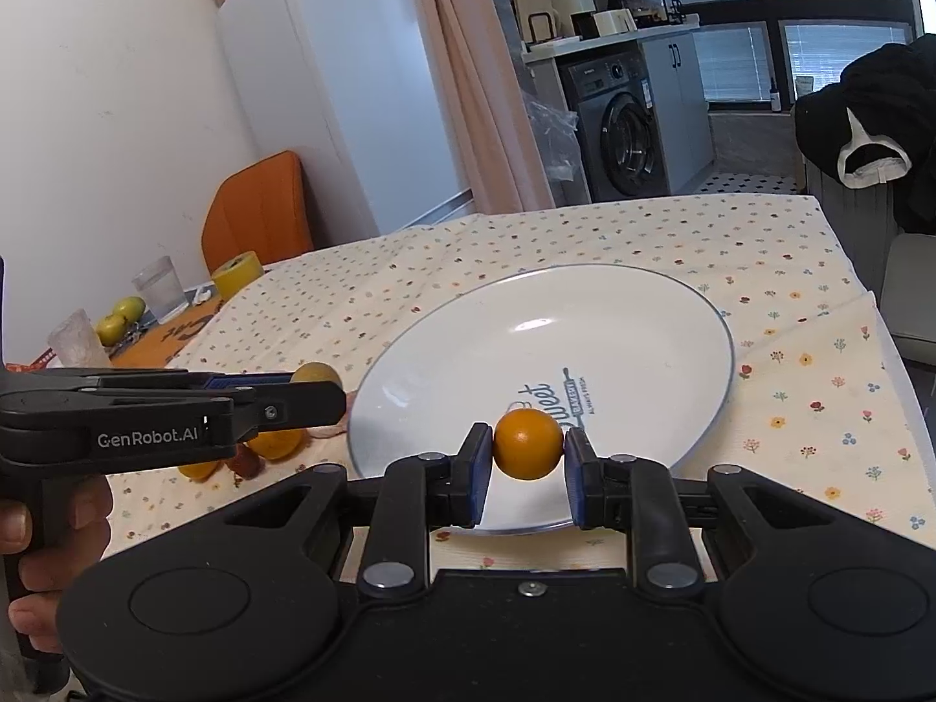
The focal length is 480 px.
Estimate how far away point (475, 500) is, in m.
0.096
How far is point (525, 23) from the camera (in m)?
1.479
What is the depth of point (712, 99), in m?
2.440
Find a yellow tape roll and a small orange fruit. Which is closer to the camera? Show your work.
Yellow tape roll: pixel (239, 275), depth ≈ 60.1 cm
Small orange fruit: pixel (528, 444), depth ≈ 13.4 cm
Depths: 13.4 < 60.1
Answer: small orange fruit
